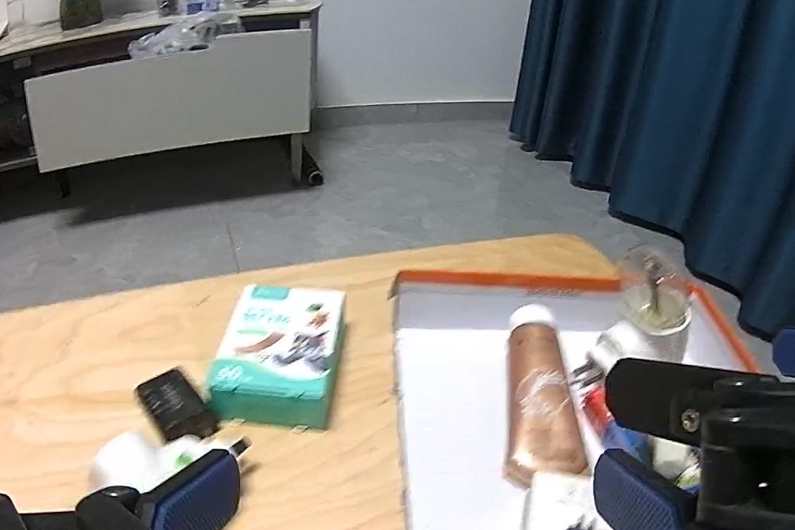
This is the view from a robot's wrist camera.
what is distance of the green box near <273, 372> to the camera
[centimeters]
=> Roughly 33.9 cm from the viewpoint.
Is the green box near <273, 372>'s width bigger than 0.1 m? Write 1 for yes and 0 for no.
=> 0
